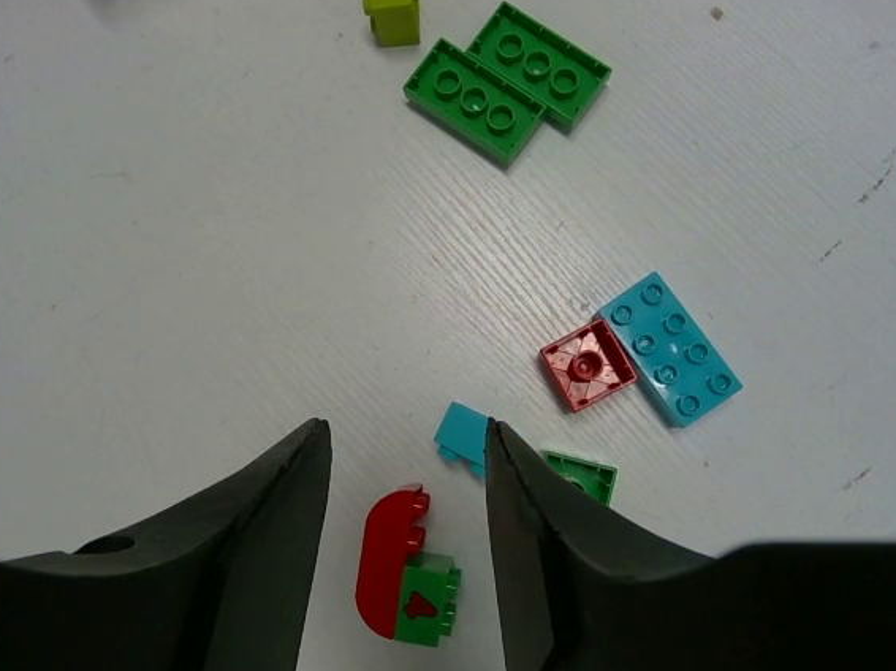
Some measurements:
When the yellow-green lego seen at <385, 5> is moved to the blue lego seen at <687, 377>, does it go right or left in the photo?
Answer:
right
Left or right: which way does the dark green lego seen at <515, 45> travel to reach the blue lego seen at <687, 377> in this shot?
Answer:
right
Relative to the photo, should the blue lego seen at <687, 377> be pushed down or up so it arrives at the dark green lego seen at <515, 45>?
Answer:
up
